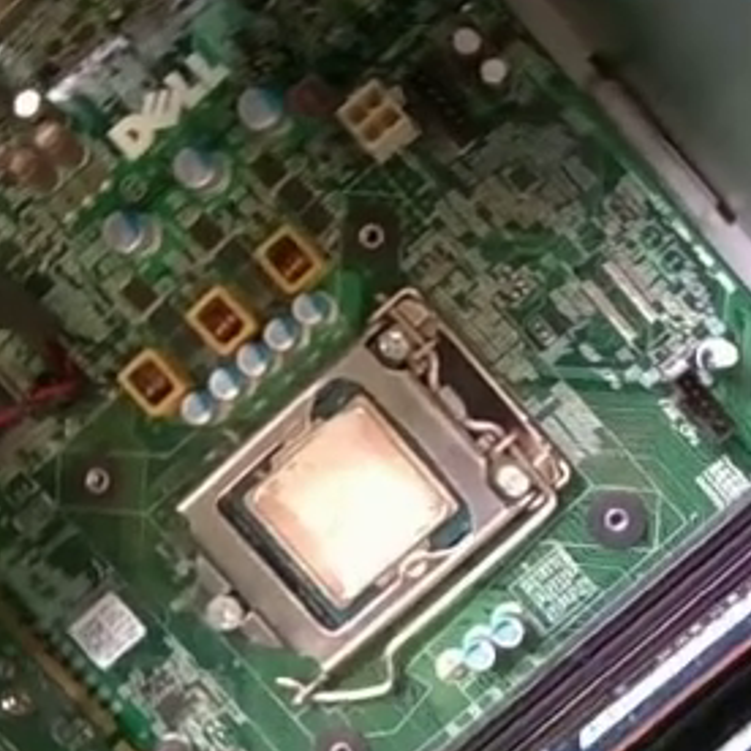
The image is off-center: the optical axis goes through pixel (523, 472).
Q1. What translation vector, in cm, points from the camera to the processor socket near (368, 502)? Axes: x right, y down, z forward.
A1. (-3.1, 0.6, 21.4)

